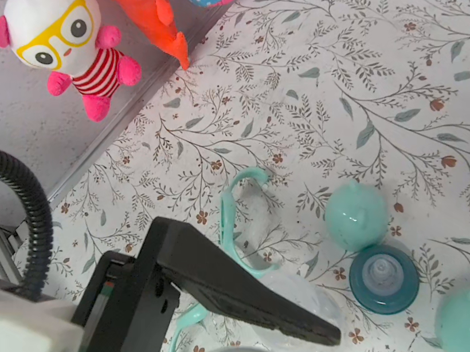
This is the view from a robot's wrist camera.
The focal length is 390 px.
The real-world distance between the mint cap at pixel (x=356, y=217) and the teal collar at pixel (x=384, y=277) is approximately 2.5 in.
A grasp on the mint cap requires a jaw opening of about 2.6 in.
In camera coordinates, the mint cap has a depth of 15.7 in.
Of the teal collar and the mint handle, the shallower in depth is the teal collar.
